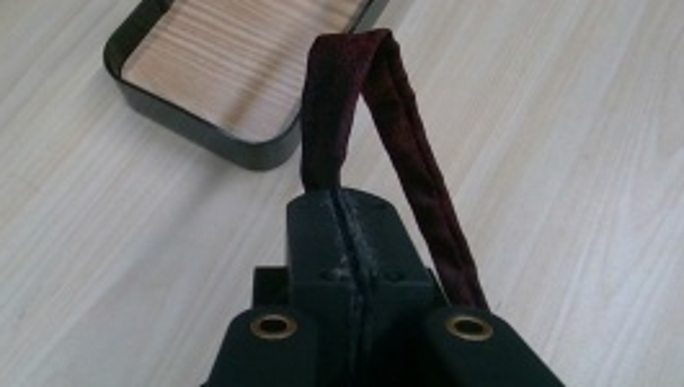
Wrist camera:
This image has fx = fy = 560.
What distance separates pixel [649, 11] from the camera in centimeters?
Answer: 32.4 centimetres
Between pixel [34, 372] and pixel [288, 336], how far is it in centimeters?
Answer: 20.5 centimetres
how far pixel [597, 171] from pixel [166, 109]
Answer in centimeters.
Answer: 20.7 centimetres
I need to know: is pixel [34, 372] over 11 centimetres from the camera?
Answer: yes
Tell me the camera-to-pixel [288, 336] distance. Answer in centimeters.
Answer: 7.1 centimetres
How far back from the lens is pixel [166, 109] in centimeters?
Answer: 25.1 centimetres
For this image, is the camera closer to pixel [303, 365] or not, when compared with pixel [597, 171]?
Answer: yes
